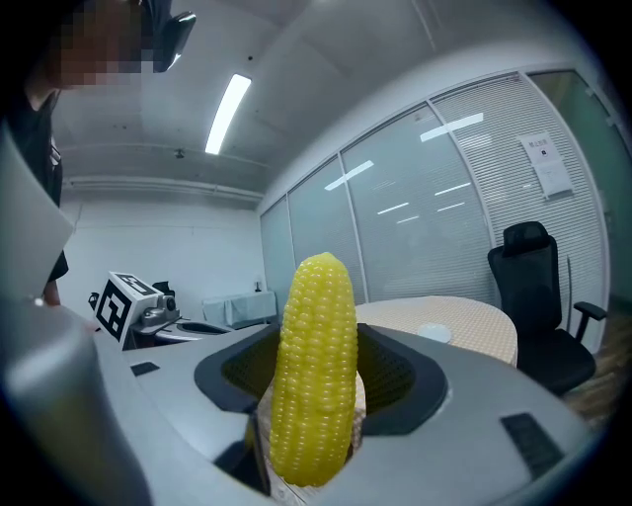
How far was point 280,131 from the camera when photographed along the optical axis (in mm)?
2204

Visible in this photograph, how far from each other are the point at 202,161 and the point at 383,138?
309.8 cm

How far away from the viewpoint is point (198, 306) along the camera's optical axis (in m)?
2.169

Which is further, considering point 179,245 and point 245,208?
point 245,208

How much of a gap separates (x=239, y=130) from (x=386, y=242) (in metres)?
2.907

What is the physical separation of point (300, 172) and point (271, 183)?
3.029 ft

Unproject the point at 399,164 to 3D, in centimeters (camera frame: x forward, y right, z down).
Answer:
(110.2, 72.0, -76.8)

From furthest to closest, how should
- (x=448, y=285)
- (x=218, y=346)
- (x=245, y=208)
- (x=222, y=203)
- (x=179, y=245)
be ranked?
(x=245, y=208), (x=222, y=203), (x=179, y=245), (x=448, y=285), (x=218, y=346)

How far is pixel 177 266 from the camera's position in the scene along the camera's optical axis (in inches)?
80.74

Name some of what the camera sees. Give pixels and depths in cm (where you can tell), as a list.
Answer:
- chair (538,307)
- yellow corn cob (314,369): 6.8 cm

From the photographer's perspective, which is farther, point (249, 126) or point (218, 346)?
point (249, 126)

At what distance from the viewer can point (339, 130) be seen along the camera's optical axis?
152.0 cm

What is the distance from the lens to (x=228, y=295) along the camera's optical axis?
2.552m

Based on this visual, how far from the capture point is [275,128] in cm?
213.5

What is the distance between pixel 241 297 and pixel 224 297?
306 millimetres

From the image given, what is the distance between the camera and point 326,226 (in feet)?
5.663

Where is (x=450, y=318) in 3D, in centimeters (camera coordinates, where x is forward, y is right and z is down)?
(50.9, 60.4, 30.0)

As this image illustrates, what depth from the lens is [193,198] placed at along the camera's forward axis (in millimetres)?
2324
